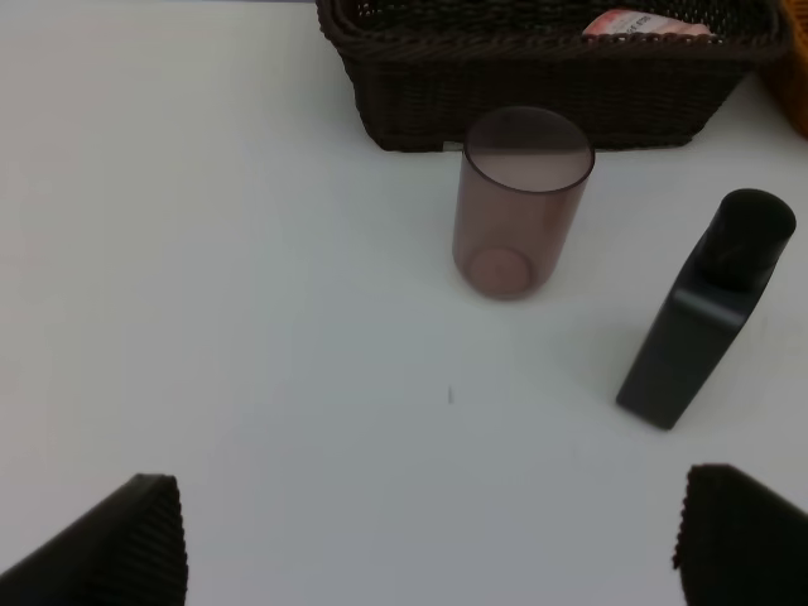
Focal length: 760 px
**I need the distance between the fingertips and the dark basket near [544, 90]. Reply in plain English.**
The distance separating the dark basket near [544, 90] from the fingertips is 15.6 inches.

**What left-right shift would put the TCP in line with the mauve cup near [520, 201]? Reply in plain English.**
With respect to the gripper tips, the lateral displacement of the mauve cup near [520, 201] is 2.1 inches to the right.

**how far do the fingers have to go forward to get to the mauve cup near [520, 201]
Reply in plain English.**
Counting only the direction the gripper points, the mauve cup near [520, 201] is ahead of the jaw tips by 10.6 inches.

